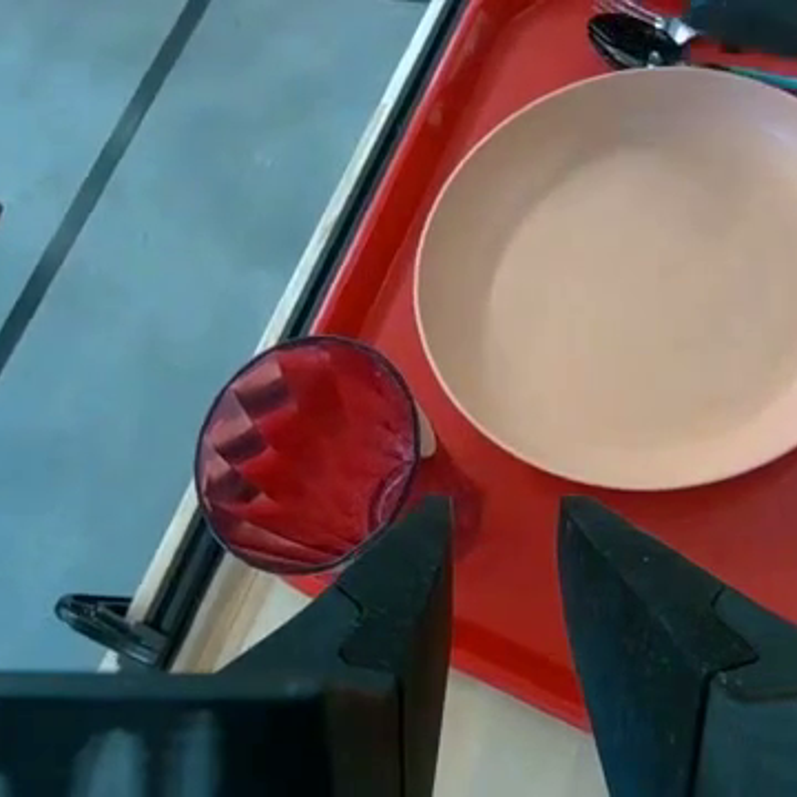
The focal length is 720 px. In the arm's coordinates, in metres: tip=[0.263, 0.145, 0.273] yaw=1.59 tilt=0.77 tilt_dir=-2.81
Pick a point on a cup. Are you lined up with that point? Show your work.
Cup: at (306, 452)
Where the gripper would land if lowered vertically: (631, 638)
Gap right in the image ~ -0.119 m
Gap up in the image ~ 0.069 m
Image right, in the arm's axes = (cos(yaw), sin(yaw)) = (cos(1.59), sin(1.59)) = (-0.019, 1.000)
Image up, in the arm's axes = (-sin(yaw), cos(yaw)) = (-1.000, -0.019)
Move = gap right * image right + gap up * image up = -0.119 * (-0.019, 1.000) + 0.069 * (-1.000, -0.019) = (-0.067, -0.120) m
Goal = tip + move = (0.263, 0.145) + (-0.067, -0.120) = (0.196, 0.025) m
Distance to move = sqrt((-0.067)**2 + (-0.120)**2) = 0.137 m
Lined up (within 0.02 m)? 0.137 >= 0.02, so no
